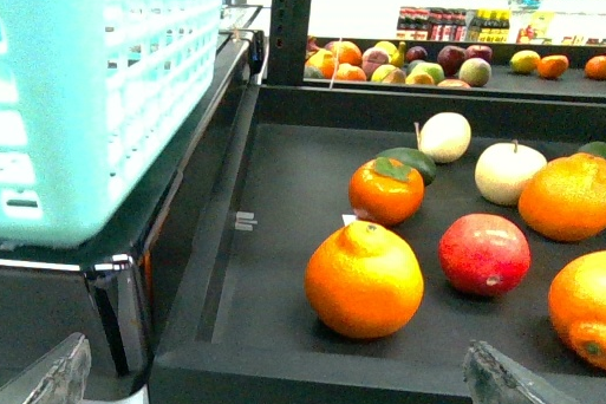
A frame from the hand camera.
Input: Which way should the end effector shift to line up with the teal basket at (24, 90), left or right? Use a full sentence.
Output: The lateral correction needed for the teal basket at (24, 90) is to the left.
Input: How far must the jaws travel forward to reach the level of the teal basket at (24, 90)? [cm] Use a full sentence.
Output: Ignoring sideways offset, the teal basket at (24, 90) is ahead of the fingertips along the gripper's pointing direction by 7.9 cm.
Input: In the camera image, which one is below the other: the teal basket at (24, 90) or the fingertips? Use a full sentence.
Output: The fingertips appear below the teal basket at (24, 90) in the camera image.
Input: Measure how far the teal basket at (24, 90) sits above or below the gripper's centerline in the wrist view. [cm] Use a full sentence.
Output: From the hand camera's perspective, the teal basket at (24, 90) is offset from the gripper centerline by 4.0 cm up.
